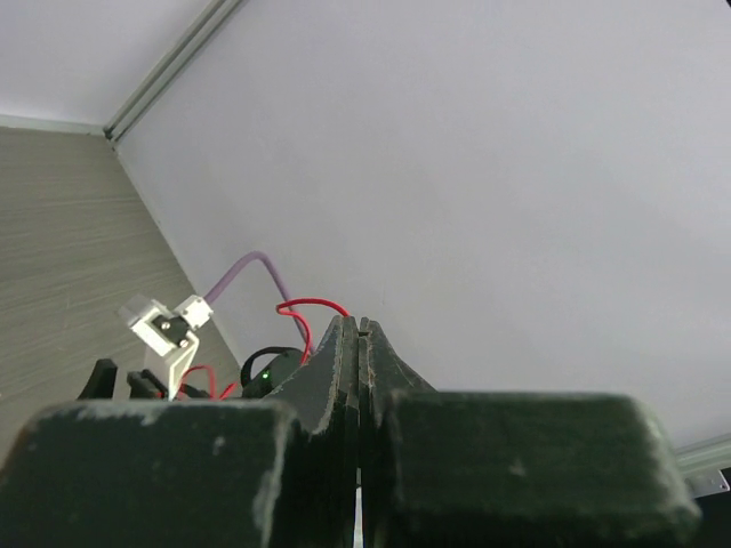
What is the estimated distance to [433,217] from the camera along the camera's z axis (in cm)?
73.6

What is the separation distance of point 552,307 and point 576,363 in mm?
97

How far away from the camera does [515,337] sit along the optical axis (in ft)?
2.38

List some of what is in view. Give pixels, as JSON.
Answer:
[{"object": "red cable", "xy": [308, 300]}]

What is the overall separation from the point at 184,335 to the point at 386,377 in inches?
10.91

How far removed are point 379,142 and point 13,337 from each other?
0.60 m

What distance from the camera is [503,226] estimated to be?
699mm

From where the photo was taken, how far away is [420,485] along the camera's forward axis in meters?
0.03

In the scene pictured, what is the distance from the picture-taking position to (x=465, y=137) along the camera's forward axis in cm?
69.5

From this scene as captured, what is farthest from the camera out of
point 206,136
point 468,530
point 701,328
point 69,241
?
point 206,136

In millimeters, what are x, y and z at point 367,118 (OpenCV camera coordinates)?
(1, -263, 745)

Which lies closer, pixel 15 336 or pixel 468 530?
pixel 468 530

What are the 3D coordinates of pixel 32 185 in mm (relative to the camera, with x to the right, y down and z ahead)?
(-541, -147, 717)

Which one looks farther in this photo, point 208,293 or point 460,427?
point 208,293

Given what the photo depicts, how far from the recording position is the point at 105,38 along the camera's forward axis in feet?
2.39

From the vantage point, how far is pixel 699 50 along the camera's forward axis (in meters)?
0.57

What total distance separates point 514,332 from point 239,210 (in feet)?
1.81

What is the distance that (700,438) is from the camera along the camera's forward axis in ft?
2.16
